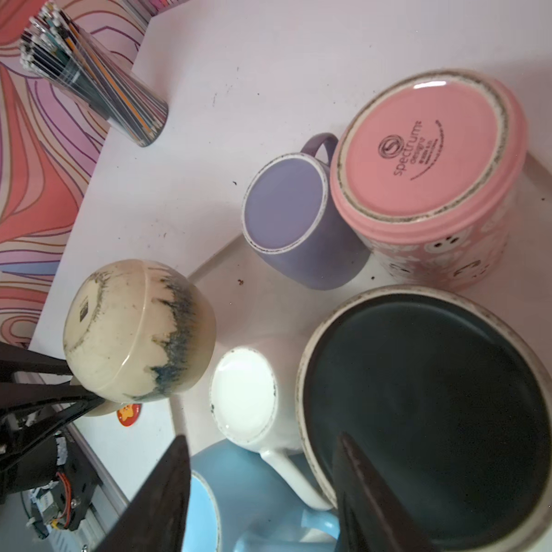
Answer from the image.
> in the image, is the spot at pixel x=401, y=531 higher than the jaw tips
no
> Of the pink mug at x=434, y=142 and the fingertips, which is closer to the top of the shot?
the pink mug at x=434, y=142
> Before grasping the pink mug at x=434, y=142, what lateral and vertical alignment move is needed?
right 3.4 inches, up 2.9 inches
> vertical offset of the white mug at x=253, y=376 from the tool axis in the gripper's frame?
down 1.8 inches
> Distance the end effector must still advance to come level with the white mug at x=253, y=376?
3.1 inches
